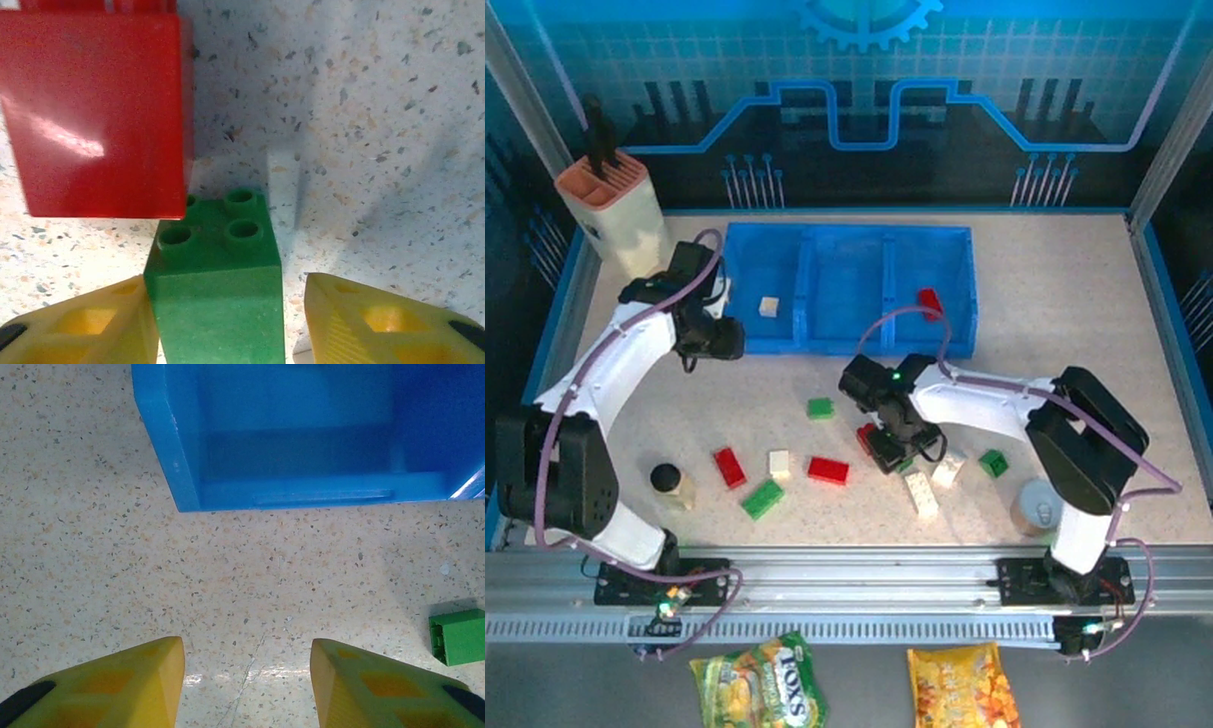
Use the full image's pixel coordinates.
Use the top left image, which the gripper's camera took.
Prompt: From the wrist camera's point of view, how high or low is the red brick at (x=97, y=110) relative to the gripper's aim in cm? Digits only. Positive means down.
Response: -5.7

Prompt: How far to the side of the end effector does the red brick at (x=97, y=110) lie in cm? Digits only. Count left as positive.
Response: +2.5

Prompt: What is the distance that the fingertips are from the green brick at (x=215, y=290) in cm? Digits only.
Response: 1.9

